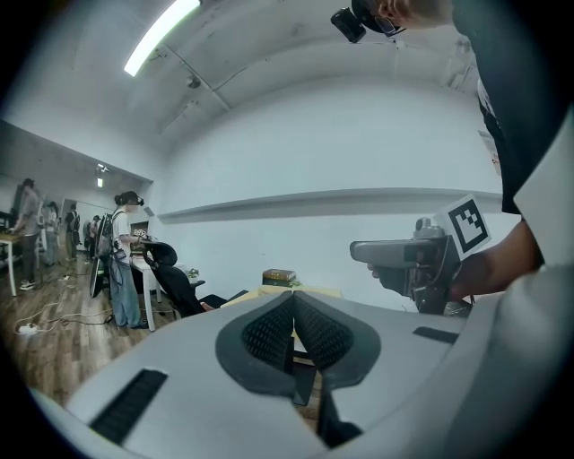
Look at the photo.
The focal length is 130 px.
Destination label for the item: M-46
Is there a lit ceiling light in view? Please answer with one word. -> Yes
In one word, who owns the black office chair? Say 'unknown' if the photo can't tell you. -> Unknown
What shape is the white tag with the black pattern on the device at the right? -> It's square.
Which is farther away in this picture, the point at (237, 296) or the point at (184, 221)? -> The point at (184, 221)
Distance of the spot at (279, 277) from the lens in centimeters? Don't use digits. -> Ninety-nine centimetres
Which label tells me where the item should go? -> The item should go to M-46.
